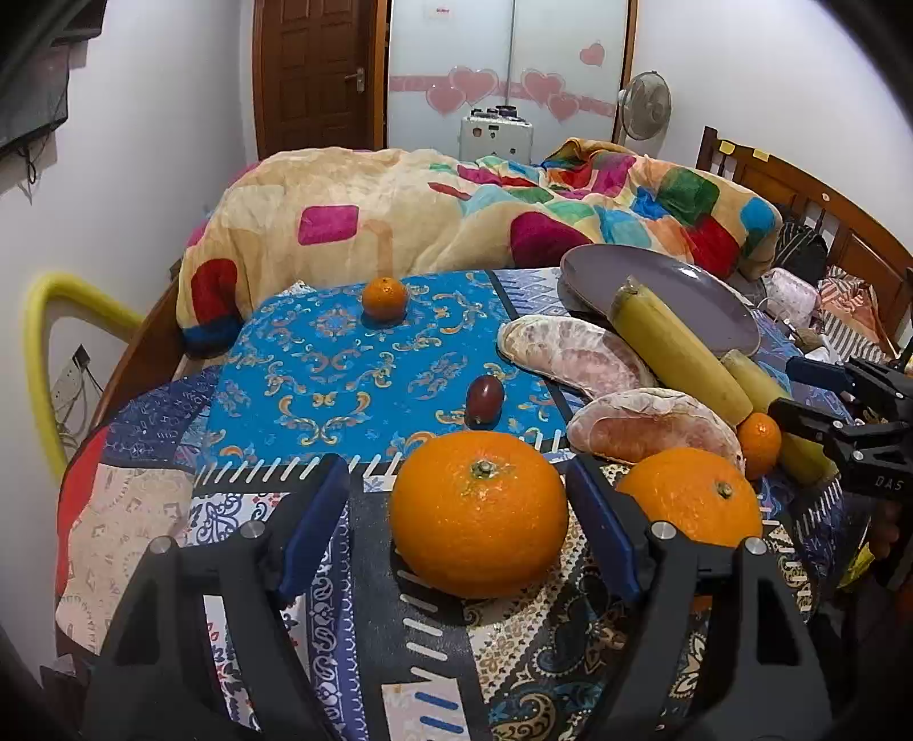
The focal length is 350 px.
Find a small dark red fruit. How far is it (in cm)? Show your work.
Position in the image: (486, 392)
Endpoints: (466, 399), (502, 403)
Size in pixels = sqrt((502 - 466)^2 + (403 - 399)^2) = 36 px
Physical size ≈ 1.9 cm
Distance = focal length * physical size / size in pixels = 350 * 1.9 / 36 = 18.5 cm
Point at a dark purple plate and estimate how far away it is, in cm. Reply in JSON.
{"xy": [594, 271], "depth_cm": 29.8}
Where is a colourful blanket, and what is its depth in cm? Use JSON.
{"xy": [331, 217], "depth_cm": 46.7}
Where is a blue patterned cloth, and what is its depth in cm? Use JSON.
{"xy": [315, 379], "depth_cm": 19.9}
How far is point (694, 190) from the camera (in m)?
0.580
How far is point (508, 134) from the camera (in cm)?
142.1
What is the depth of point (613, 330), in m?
0.243
